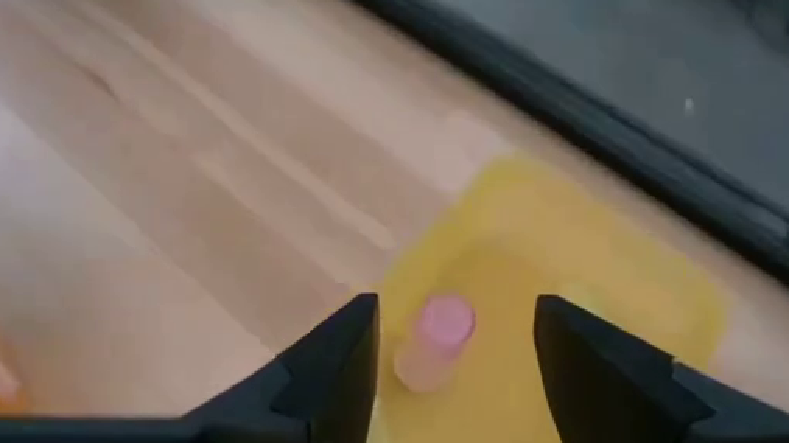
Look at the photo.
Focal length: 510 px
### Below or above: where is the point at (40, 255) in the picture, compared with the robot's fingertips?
above

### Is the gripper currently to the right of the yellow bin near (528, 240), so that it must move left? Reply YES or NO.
NO

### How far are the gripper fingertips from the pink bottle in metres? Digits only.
0.094

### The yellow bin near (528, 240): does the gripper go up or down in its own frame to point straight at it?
down

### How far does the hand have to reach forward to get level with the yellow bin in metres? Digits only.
0.191

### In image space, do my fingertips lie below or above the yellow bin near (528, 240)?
below

